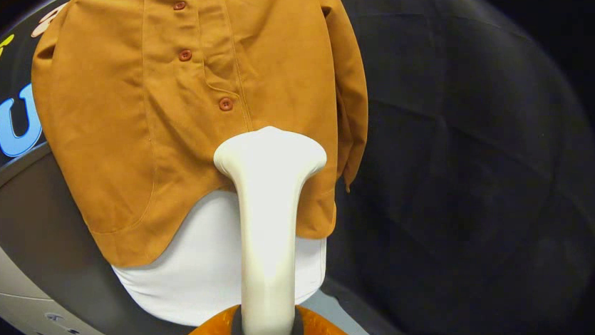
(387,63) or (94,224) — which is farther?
(387,63)

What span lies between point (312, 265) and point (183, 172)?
0.264 m

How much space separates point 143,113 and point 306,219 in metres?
0.251

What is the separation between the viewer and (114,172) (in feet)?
0.674

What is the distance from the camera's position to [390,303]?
63.5 cm

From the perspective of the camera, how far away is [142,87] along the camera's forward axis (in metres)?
0.199

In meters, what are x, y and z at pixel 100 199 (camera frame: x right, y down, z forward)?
(-0.231, 0.031, 0.203)

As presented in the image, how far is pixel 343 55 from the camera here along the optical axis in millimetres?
288

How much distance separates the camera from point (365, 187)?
77.3 centimetres

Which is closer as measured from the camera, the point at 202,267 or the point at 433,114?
the point at 202,267

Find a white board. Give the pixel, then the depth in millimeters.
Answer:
(207,273), 281 millimeters

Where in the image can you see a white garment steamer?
[268,229]

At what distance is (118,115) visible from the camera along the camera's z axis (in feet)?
0.640

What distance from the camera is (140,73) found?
193 millimetres

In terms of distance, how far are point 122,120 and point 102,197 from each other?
0.107 metres

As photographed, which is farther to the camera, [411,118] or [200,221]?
[411,118]

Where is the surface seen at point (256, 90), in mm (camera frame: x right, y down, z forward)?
(-44, -105, 256)

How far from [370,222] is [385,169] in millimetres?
213

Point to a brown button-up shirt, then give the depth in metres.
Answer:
(207, 87), 0.231 metres

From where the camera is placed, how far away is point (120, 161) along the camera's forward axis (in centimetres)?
20.8
